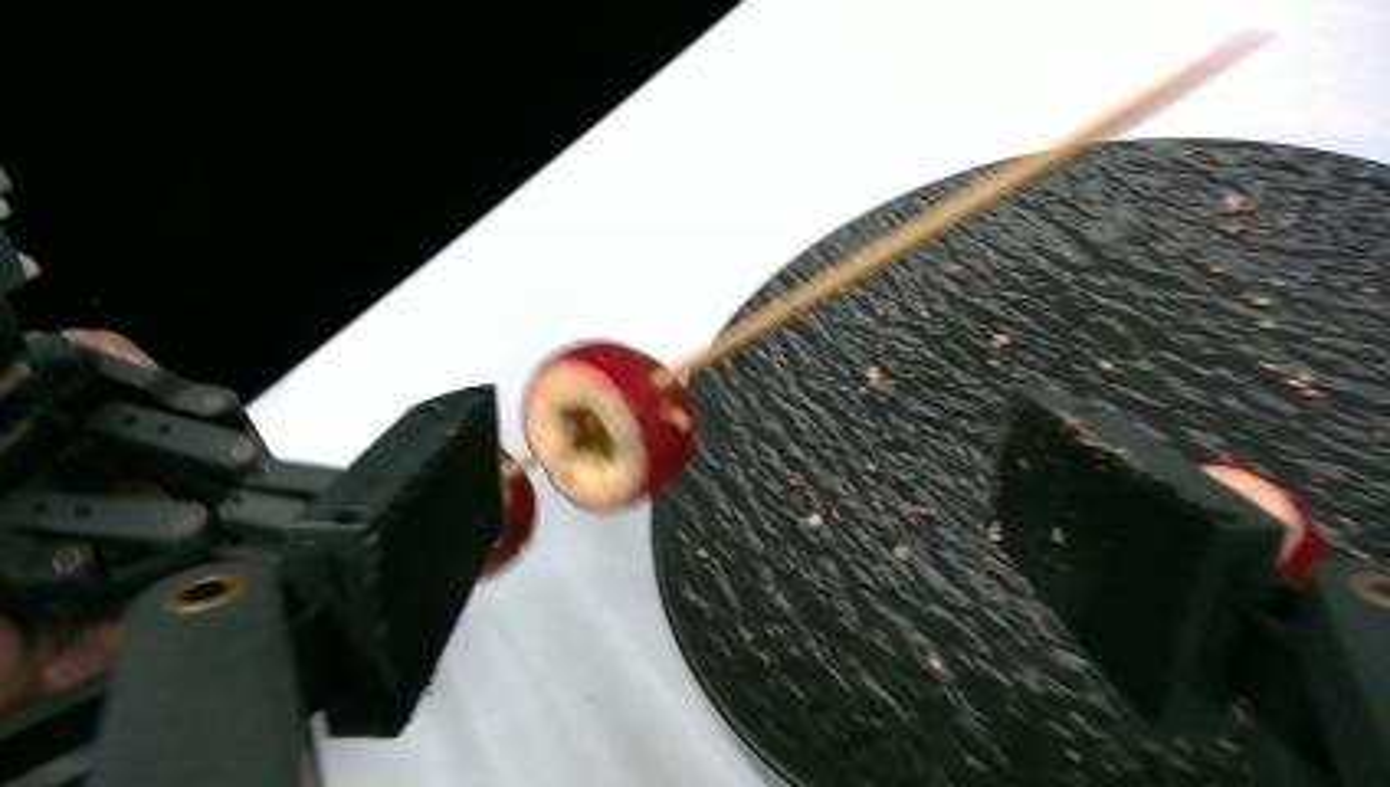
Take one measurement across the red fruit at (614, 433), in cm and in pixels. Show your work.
True size ≈ 2.7 cm
Edges: (572, 349), (644, 492)
Size in the image = √((644 - 572)² + (492 - 349)²) = 160 px
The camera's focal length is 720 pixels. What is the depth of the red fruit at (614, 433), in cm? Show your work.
Distance from the camera = focal length · true size / size in the image = 720 · 2.7 / 160 = 12.2 cm
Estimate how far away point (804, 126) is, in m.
0.37
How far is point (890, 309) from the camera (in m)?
0.23
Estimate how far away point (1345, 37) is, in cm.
23.5
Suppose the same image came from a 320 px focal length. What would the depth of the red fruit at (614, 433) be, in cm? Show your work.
Distance from the camera = focal length · true size / size in the image = 320 · 2.7 / 160 = 5.4 cm
